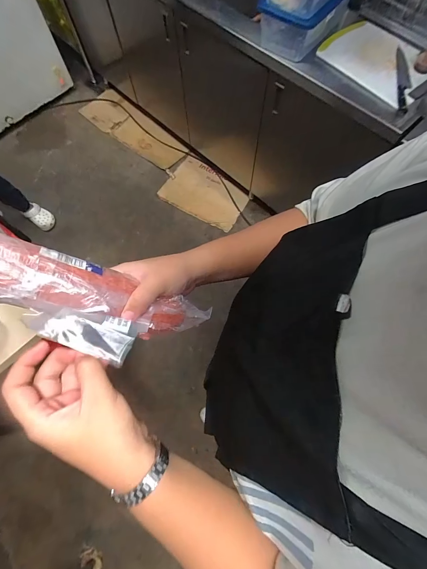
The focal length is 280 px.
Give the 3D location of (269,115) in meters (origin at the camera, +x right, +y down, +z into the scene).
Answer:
(0.223, -0.670, 1.113)

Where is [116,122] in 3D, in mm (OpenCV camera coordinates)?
(-661, -1101, 1906)

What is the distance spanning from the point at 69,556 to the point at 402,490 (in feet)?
4.820

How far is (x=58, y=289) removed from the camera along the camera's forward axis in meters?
0.259

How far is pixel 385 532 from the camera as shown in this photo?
0.150 metres

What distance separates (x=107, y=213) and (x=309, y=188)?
3.929ft

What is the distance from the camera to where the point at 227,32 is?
0.985 metres

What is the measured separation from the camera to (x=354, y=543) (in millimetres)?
162

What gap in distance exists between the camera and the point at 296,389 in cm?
22.6

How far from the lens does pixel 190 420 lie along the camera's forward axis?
1.289 metres

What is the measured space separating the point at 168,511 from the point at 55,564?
1.307 meters

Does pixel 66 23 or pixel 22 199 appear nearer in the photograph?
pixel 22 199

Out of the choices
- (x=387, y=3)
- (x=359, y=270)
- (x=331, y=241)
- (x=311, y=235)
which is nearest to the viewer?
(x=359, y=270)

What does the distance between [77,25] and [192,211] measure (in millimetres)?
1367

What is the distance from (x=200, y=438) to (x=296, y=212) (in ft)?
3.854

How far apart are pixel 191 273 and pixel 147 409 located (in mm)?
1134

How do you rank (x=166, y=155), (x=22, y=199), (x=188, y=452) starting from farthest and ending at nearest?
(x=166, y=155)
(x=22, y=199)
(x=188, y=452)

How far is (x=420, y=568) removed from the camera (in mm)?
136

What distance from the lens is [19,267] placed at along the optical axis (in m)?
0.240

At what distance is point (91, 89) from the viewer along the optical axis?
6.559 ft

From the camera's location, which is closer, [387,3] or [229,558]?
[229,558]

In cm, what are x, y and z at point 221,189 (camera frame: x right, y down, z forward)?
(4.9, -59.0, 173.9)

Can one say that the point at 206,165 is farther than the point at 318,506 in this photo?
Yes
